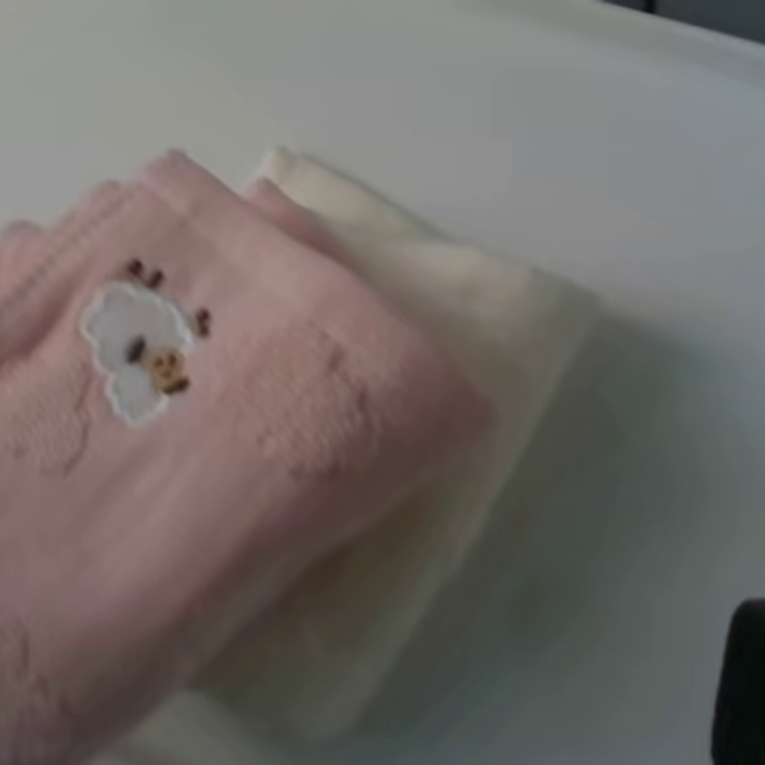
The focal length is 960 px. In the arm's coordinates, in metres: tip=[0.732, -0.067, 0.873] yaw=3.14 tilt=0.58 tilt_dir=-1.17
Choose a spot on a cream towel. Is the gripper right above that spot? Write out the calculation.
Cream towel: pixel (466, 477)
Spot straight below the gripper: (463, 574)
Error right in the picture ≈ 0.002 m
Error up in the picture ≈ 0.026 m
Picture right, in the arm's axes = (cos(yaw), sin(yaw)) = (cos(3.14), sin(3.14)) = (-1.000, 0.002)
Picture up, in the arm's axes = (-sin(yaw), cos(yaw)) = (-0.002, -1.000)
Move = error right × picture right + error up × picture up = 0.002 × (-1.000, 0.002) + 0.026 × (-0.002, -1.000) = (-0.002, -0.026) m
New position = tip + move = (0.732, -0.067) + (-0.002, -0.026) = (0.730, -0.093) m
Length of the move = √((-0.002)² + (-0.026)²) = 0.026 m
Lined up (within 0.02 m)? 0.026 ≥ 0.02, so no
